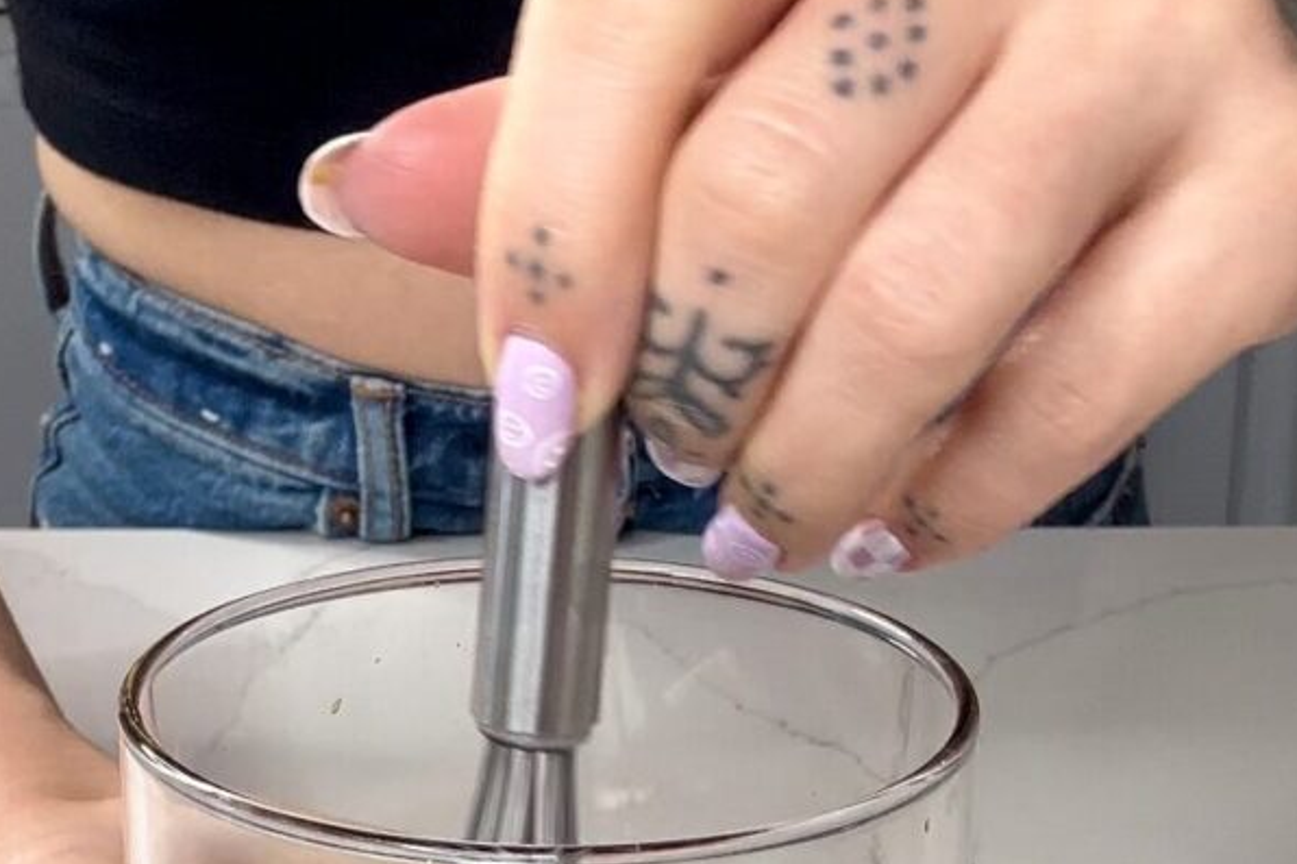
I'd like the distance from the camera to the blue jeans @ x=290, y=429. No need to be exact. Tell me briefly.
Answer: Around 833 millimetres.
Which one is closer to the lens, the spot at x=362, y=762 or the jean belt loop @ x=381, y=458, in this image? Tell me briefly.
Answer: The spot at x=362, y=762 is in front.
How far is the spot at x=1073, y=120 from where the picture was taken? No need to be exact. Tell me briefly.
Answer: The depth is 387 millimetres.
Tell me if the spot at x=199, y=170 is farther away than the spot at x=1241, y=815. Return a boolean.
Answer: True
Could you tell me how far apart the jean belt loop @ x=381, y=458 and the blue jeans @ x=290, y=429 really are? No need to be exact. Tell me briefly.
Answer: That's roughly 26 millimetres.
